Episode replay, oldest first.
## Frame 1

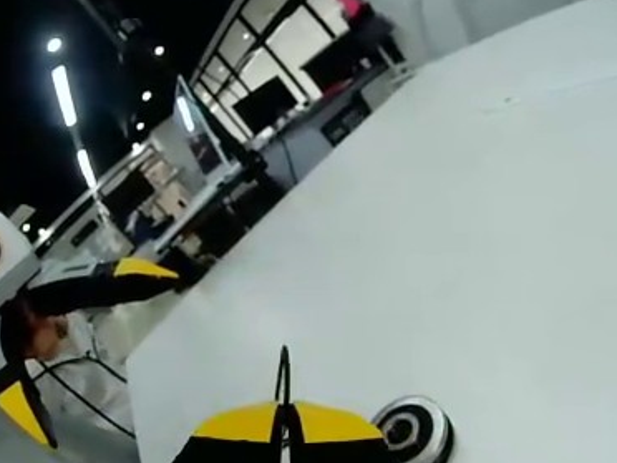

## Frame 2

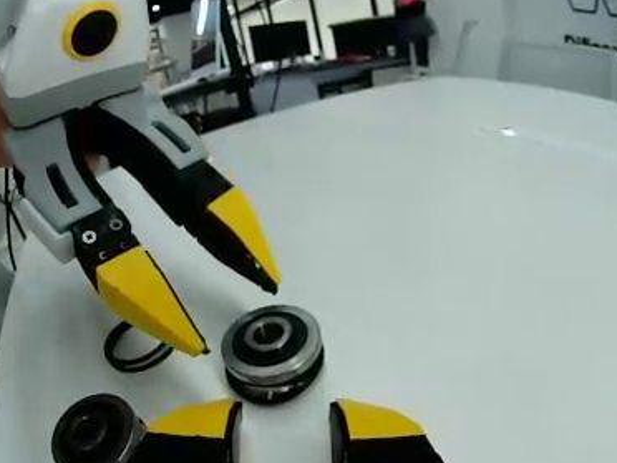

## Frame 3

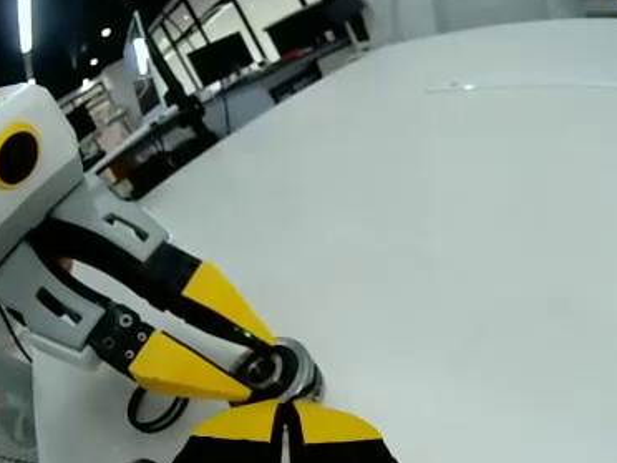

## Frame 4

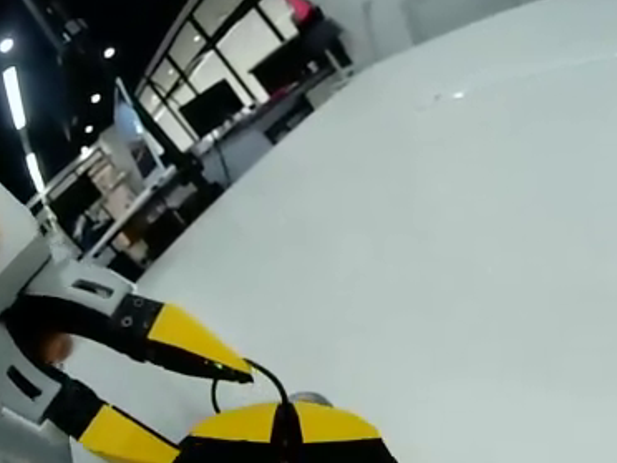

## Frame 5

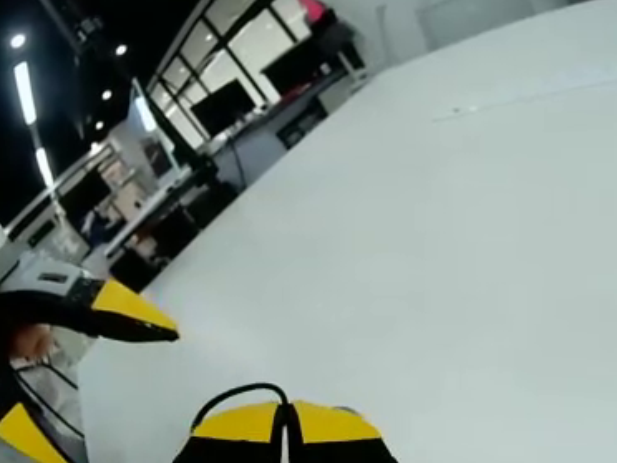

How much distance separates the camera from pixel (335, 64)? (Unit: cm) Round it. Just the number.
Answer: 227
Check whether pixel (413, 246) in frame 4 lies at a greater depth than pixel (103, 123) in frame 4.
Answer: Nope.
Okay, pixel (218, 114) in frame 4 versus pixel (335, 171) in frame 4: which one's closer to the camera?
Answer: pixel (335, 171) in frame 4
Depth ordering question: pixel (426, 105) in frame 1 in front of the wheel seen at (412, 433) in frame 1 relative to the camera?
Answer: Nope.
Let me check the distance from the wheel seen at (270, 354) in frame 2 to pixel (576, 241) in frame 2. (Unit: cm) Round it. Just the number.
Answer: 21
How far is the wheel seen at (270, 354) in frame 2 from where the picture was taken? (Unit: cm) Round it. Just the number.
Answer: 13
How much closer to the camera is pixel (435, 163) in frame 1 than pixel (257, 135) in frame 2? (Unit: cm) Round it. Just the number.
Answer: 16
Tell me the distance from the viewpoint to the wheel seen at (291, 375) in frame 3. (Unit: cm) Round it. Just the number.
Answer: 14
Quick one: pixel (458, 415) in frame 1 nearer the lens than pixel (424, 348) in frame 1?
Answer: Yep.
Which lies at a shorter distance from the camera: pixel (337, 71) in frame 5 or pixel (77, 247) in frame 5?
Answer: pixel (337, 71) in frame 5
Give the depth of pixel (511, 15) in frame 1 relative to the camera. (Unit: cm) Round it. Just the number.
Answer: 79
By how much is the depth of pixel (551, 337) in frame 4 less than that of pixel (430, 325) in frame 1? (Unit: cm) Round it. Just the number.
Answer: 9
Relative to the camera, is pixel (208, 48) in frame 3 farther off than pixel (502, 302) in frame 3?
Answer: Yep.
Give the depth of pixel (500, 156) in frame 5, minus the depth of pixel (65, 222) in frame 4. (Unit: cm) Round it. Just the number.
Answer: -255
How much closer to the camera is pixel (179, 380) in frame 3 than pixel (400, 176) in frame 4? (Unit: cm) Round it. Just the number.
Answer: 20
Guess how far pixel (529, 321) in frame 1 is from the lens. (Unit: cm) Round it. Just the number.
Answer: 16
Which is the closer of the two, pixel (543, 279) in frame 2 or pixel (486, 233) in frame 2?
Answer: pixel (543, 279) in frame 2
